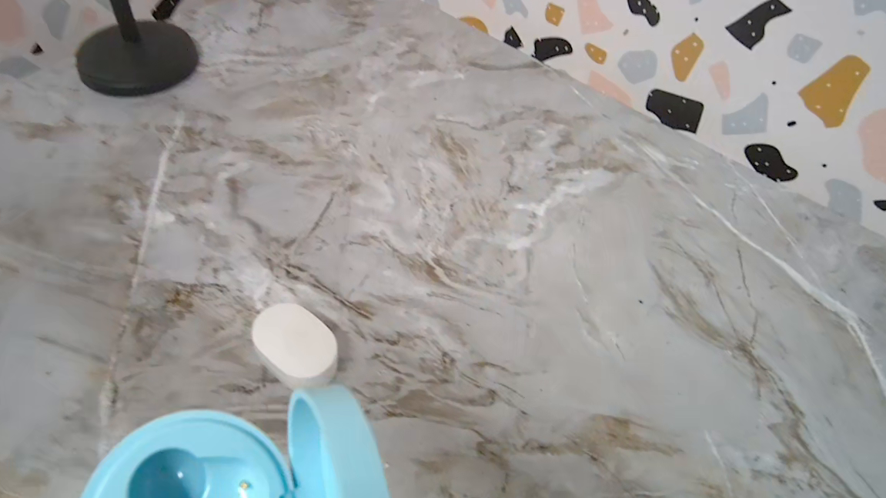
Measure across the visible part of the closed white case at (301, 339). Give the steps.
True size ≈ 4.2 cm
Endpoints: (271, 370), (321, 320)
Apparent size = √((321 − 271)² + (370 − 320)²) = 71 px
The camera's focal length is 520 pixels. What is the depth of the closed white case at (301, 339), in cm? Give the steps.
Distance = focal length × true size ÷ apparent size = 520 × 4.2 ÷ 71 = 30.8 cm
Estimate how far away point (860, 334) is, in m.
0.38
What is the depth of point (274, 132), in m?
0.48
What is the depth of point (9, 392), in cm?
31.9
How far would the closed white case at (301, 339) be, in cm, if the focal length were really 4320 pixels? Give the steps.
Distance = focal length × true size ÷ apparent size = 4320 × 4.2 ÷ 71 = 255.5 cm
